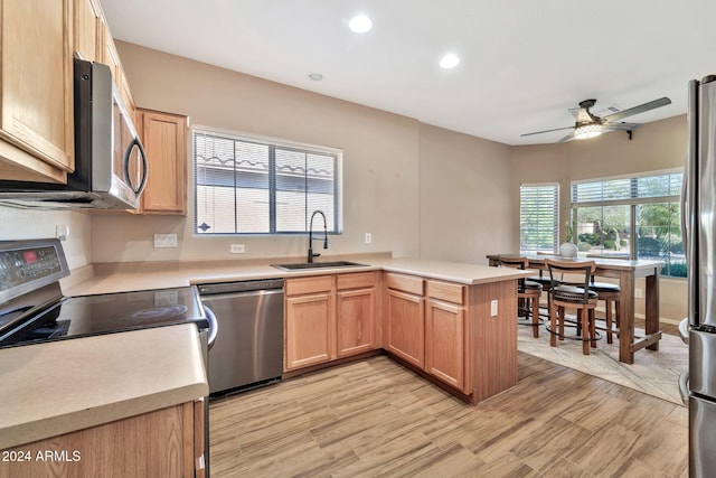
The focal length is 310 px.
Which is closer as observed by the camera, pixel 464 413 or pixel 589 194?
pixel 464 413

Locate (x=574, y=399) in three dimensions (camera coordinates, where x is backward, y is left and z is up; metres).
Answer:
(-2.32, -1.60, -1.19)

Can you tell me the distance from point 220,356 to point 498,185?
4.87 metres

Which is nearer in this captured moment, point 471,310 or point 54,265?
point 54,265

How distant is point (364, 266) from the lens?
2.98 meters

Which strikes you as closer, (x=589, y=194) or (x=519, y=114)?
(x=519, y=114)

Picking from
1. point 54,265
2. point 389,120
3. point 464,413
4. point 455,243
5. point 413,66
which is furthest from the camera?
point 455,243

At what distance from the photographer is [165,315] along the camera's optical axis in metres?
1.29

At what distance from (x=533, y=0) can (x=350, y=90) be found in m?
1.78

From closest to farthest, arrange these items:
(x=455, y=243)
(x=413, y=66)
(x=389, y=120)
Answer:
1. (x=413, y=66)
2. (x=389, y=120)
3. (x=455, y=243)

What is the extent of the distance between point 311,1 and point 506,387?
3.10 m

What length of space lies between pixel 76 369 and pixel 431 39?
282 cm

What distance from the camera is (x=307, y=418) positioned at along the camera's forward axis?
2.10 meters

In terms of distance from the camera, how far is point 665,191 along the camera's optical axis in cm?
421

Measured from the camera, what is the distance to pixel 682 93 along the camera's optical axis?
11.1ft

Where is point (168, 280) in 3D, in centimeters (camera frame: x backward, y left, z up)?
(-216, 130, -28)

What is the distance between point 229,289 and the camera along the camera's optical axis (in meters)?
2.31

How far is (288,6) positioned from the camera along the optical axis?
209 centimetres

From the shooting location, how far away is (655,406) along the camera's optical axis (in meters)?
2.21

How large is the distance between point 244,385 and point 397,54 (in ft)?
9.84

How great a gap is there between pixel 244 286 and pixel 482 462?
6.17 feet

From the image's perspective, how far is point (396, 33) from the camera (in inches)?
93.4

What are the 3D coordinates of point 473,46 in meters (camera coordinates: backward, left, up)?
(-2.54, -0.94, 1.56)
